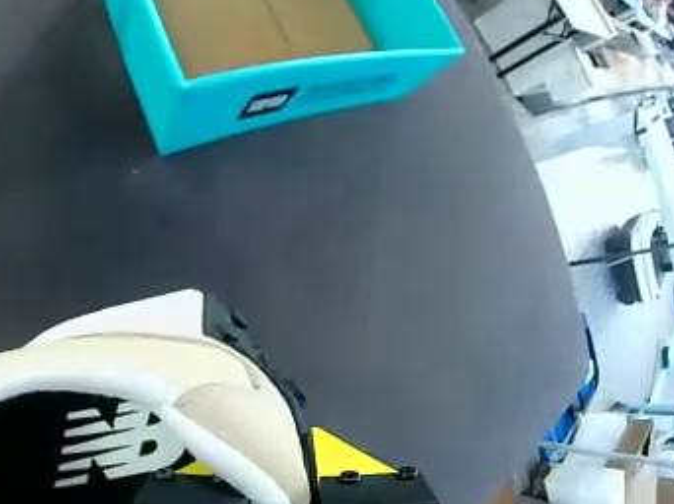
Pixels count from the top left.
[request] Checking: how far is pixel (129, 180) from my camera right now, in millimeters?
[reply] 381 millimeters
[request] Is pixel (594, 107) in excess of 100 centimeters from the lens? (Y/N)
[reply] Y
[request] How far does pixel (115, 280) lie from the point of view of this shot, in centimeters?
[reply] 36.0 centimeters
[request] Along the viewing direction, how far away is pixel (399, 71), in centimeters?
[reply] 46.5 centimeters
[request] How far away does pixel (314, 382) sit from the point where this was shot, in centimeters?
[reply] 44.9 centimeters
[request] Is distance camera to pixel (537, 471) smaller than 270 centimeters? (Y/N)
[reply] Y
